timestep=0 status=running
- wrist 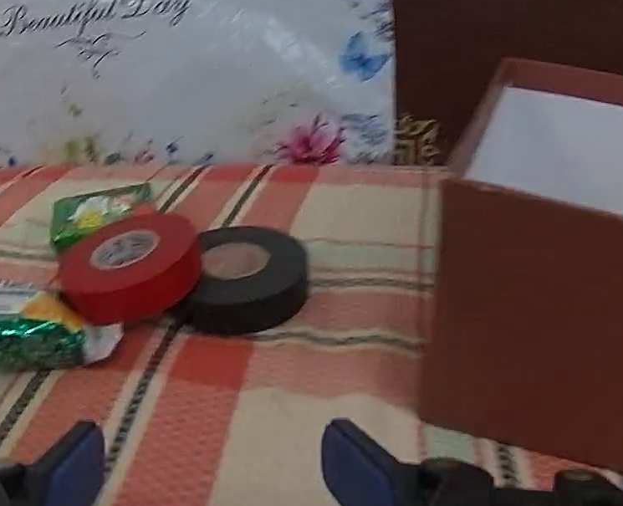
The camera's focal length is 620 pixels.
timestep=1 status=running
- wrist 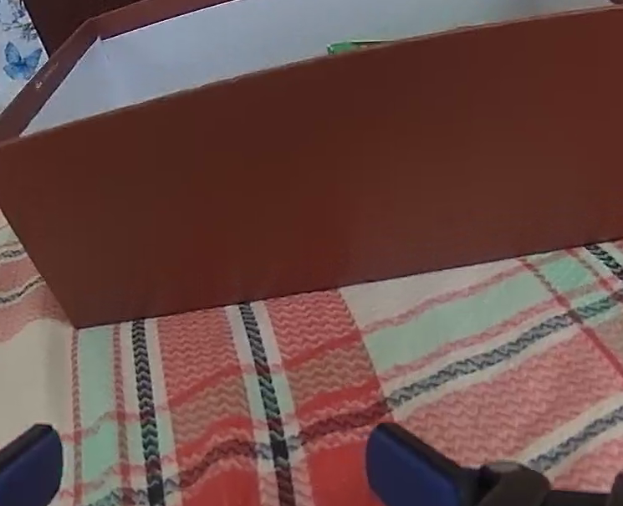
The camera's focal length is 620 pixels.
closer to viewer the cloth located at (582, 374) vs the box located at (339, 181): cloth
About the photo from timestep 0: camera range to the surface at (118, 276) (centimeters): 27.1
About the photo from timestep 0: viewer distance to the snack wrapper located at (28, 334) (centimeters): 23.6
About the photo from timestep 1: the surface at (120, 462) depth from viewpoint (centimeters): 20.7
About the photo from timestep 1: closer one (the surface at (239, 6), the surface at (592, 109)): surface at (592, 109)
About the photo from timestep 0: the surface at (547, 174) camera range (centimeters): 34.0
